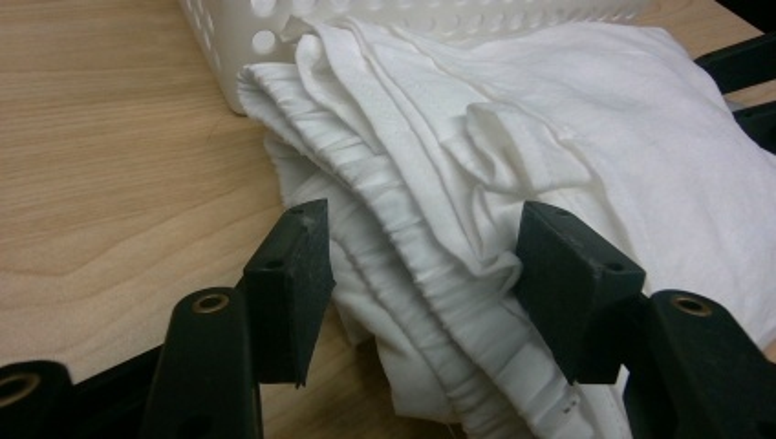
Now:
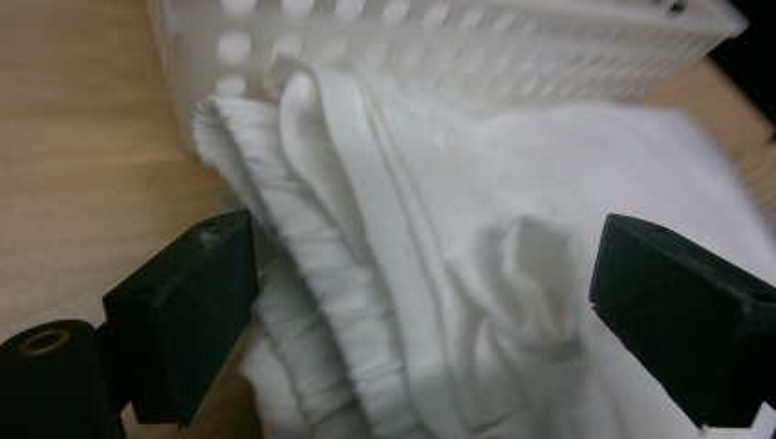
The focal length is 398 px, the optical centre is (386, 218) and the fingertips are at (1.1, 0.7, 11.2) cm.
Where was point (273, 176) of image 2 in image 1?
[303, 111]
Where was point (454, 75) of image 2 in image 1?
[445, 14]
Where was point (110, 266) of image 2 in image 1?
[189, 199]
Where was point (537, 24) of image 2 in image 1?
out of view
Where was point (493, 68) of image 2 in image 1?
[478, 2]
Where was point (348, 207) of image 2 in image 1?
[360, 118]
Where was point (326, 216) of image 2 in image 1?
[349, 129]
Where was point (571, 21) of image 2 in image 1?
out of view
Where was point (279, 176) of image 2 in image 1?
[308, 111]
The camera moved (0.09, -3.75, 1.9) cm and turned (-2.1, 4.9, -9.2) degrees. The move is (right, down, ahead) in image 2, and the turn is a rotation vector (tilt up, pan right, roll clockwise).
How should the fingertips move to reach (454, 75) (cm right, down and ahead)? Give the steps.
Match in image 1: (445, 14)
Lens distortion: small
Corrected for the turn = (445, 14) rotated by (2.1, -4.9, 9.2) degrees = (445, 8)
Disparity in y = 8 - 75 = -67 px
Pixels from centre = 8 - 218 = -210 px
Depth = (focal length * move down - pixels from centre * move ahead) / disparity = (398 * (-3.75) - (-210) * 1.9) / (-67) = (-1492.5 - (-399)) / (-67) = -1093.5 / (-67) = 16.3 cm
Right of the camera = (x - centre x) * depth / focal length = (454 - 386) * 16.3 / 398 = 2.8 cm
Down from the camera = (y - centre y) * depth / focal length = (75 - 218) * 16.3 / 398 = -5.9 cm
Offset = (right, down, depth) - fingertips = (2.8, -5.9, 16.3) - (1.1, 0.7, 11.2) = (1.7, -6.6, 5.1) cm
Between the fingers? no
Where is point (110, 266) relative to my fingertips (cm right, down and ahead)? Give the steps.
Match in image 1: (189, 199)
Lens distortion: small
Corrected for the turn = (189, 199) rotated by (2.1, -4.9, 9.2) degrees = (151, 147)
Disparity in y = 147 - 266 = -119 px
Pixels from centre = 147 - 218 = -71 px
Depth = (focal length * move down - pixels from centre * move ahead) / disparity = (398 * (-3.75) - (-71) * 1.9) / (-119) = (-1492.5 - (-134.9)) / (-119) = -1357.6 / (-119) = 11.4 cm
Right of the camera = (x - centre x) * depth / focal length = (110 - 386) * 11.4 / 398 = -7.9 cm
Down from the camera = (y - centre y) * depth / focal length = (266 - 218) * 11.4 / 398 = 1.4 cm
Offset = (right, down, depth) - fingertips = (-7.9, 1.4, 11.4) - (1.1, 0.7, 11.2) = (-9.0, 0.7, 0.2) cm
Between the fingers? no
